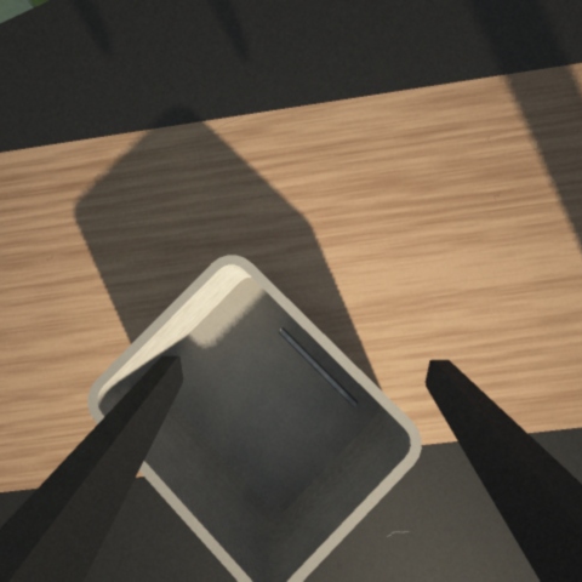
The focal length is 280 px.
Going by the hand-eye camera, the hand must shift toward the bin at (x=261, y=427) down.
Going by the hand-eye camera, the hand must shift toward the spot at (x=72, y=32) up.
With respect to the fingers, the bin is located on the left.
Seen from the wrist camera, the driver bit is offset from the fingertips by 0.6 inches right.
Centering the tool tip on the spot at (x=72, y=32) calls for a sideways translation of 8.1 inches left.
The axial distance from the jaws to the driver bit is 3.4 inches.
